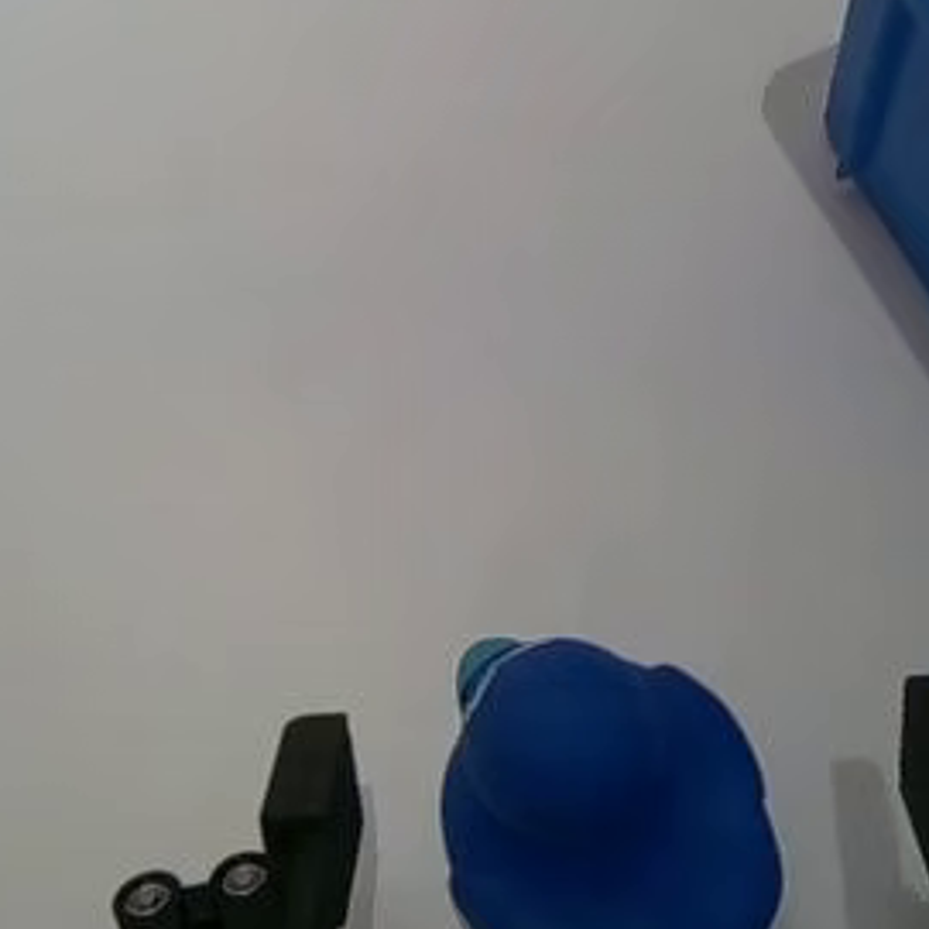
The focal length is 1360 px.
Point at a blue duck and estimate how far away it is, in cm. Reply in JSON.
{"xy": [608, 824], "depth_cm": 16.2}
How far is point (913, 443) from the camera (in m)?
0.24
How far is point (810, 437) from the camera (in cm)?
23.9
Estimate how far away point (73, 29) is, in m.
0.28
